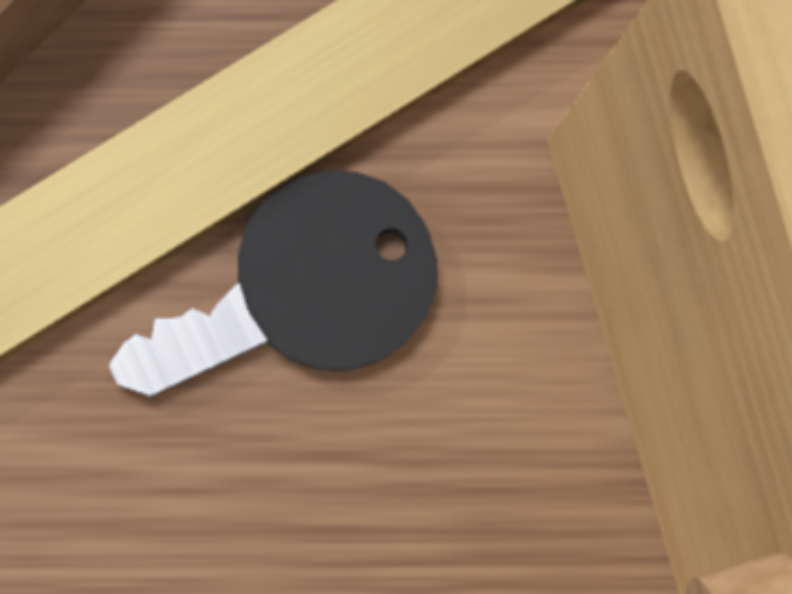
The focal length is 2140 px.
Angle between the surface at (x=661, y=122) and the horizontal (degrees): 89°
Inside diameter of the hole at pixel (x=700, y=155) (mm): 17 mm
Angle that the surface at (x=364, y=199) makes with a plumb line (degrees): 90°
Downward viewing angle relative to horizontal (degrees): 81°
